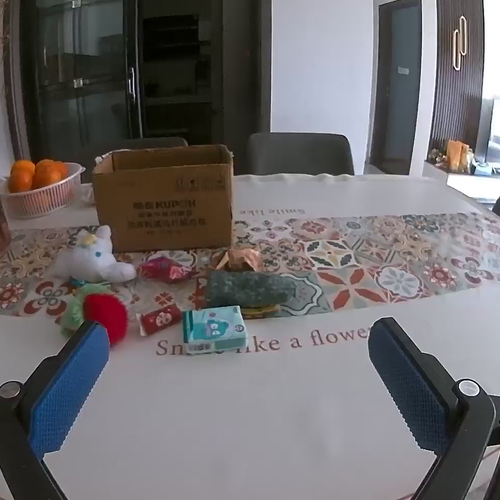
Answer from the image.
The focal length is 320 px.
- In the photo, is the teal tissue pack right or left of the white plush?
- right
- To put the white plush where the dark green knitted cloth located at x=248, y=290 is, should it go right or left in the photo?
- right
- Is the teal tissue pack thinner than 5 centimetres across? Reply YES or NO.
- NO
